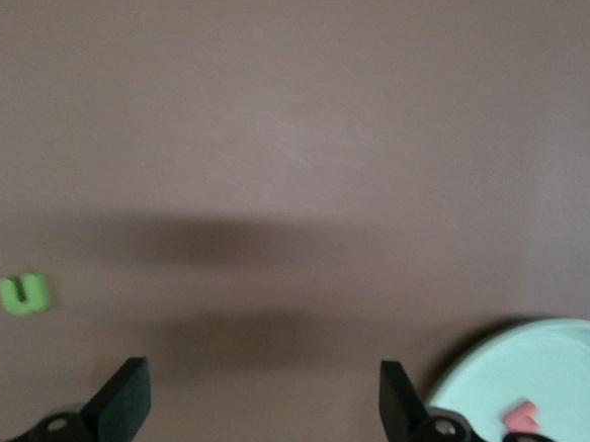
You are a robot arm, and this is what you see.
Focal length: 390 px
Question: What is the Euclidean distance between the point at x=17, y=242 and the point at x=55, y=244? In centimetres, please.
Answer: 2.2 cm.

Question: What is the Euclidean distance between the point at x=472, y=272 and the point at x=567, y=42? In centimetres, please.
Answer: 16.9 cm.

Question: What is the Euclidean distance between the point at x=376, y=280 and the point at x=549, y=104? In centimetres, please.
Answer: 17.0 cm.

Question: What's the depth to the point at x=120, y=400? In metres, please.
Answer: 0.124 m.

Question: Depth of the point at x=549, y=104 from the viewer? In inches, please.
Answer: 10.6 in.

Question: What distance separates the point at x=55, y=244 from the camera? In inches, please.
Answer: 9.7 in.

